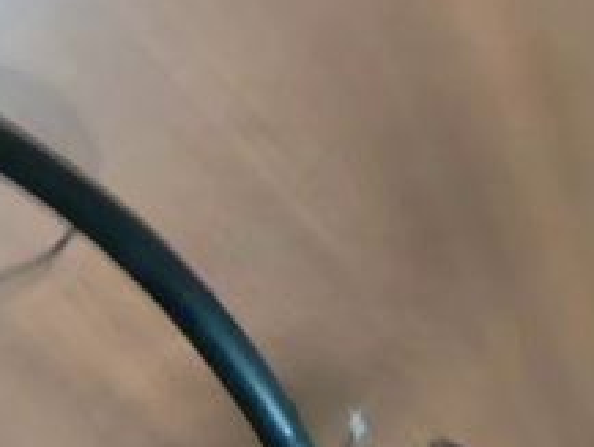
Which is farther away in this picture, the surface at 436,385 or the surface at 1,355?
the surface at 436,385
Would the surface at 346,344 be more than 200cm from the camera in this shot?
no
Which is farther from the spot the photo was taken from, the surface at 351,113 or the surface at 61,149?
the surface at 351,113
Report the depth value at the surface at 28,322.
~51.8cm
